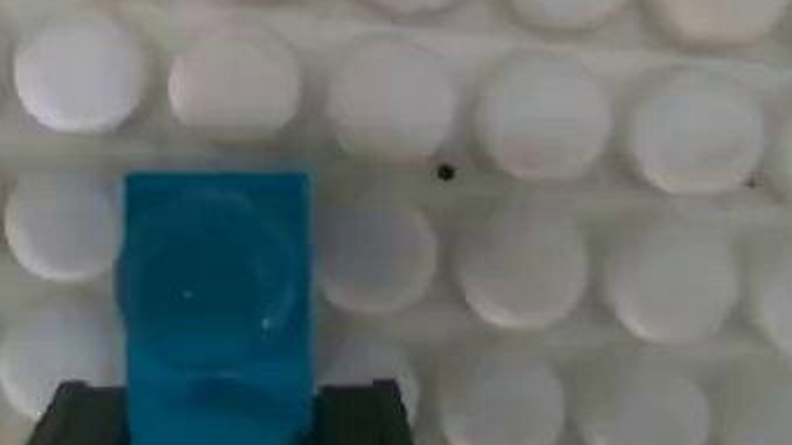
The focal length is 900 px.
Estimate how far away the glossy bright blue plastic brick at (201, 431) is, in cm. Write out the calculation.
True size ≈ 2.6 cm
Endpoints: (128, 432), (310, 430)
Size in the image = √((310 − 128)² + (432 − 430)²) = 182 px
Depth = focal length × true size / size in the image = 900 × 2.6 / 182 = 12.9 cm
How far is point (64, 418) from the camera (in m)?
0.13
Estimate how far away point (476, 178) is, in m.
0.19
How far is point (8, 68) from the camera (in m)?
0.18
